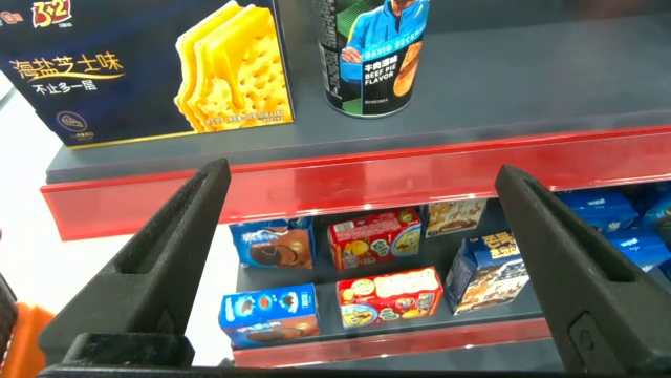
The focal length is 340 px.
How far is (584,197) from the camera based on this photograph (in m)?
0.542

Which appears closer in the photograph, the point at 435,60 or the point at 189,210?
the point at 189,210

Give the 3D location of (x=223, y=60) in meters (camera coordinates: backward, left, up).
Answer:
(-0.229, 0.075, 0.089)

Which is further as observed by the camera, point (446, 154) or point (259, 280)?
point (259, 280)

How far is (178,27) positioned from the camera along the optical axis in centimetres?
20.9

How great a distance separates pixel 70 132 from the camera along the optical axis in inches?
9.97

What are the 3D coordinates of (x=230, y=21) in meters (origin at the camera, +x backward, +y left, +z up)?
(-0.211, 0.065, 0.106)

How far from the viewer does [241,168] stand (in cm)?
24.4

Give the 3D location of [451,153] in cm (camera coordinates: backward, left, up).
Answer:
(-24.7, -8.4, 2.8)

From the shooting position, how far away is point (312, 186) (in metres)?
0.255

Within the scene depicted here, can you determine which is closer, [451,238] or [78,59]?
[78,59]

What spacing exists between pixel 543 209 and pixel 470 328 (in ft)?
1.770

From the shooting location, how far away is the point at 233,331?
0.518m

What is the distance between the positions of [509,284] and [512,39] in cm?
35.9

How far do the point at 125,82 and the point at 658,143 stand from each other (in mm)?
382

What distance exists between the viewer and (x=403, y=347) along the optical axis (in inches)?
22.93

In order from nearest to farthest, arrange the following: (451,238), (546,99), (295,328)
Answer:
1. (546,99)
2. (295,328)
3. (451,238)

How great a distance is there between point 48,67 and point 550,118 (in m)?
0.352

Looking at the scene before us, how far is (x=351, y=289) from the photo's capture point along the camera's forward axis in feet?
1.745

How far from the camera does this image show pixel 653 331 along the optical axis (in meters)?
0.067

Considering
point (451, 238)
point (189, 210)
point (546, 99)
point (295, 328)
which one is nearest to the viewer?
point (189, 210)

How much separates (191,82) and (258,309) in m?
0.384

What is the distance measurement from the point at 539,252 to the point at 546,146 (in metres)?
0.182
